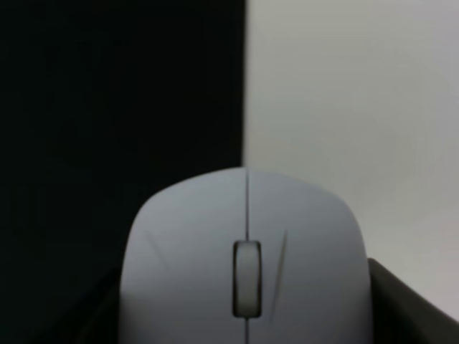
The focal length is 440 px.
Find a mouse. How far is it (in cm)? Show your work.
Location: (245, 267)
Opposite edges: (125, 255), (366, 255)
Size in the image = 366 − 125 = 241 px
Real size ≈ 5.7 cm
Depth = focal length × real size / size in the image = 440 × 5.7 / 241 = 10.4 cm
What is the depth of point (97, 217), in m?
0.218
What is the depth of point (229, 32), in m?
0.212
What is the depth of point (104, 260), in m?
0.221
